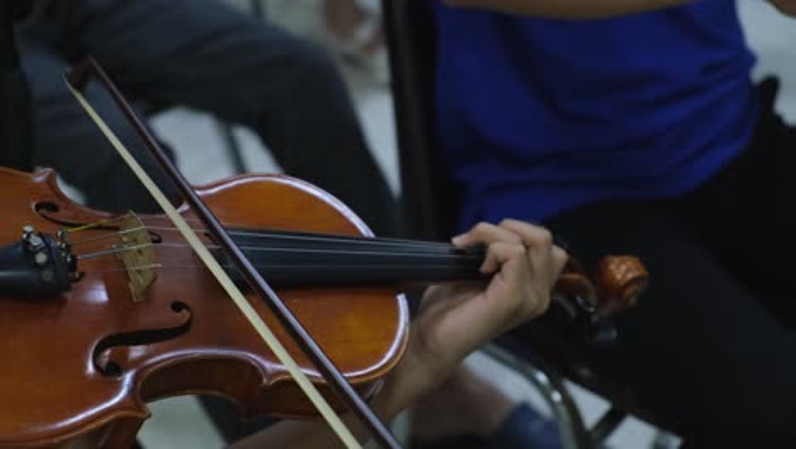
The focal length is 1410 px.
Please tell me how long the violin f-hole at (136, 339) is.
2.6 in.
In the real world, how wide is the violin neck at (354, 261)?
1.2 in.
